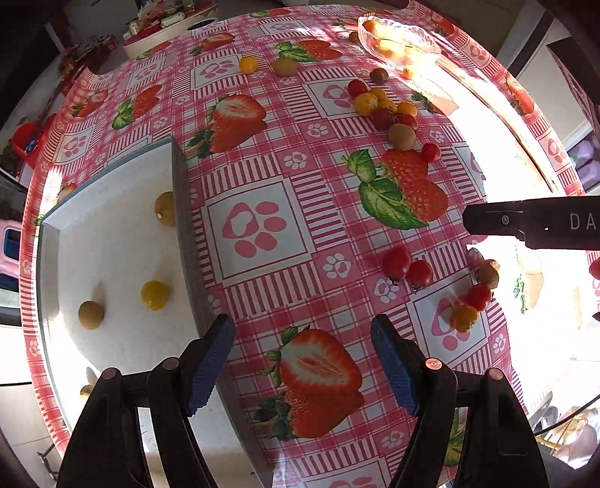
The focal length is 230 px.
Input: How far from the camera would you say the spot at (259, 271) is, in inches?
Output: 6.2 inches.
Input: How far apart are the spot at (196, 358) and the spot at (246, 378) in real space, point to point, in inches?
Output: 3.2 inches.
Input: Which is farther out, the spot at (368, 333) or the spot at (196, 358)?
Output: The spot at (368, 333).
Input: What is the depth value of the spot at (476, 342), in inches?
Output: 5.7 inches.
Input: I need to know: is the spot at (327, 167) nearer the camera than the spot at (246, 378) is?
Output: No.
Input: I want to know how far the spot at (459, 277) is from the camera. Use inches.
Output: 6.2 inches.
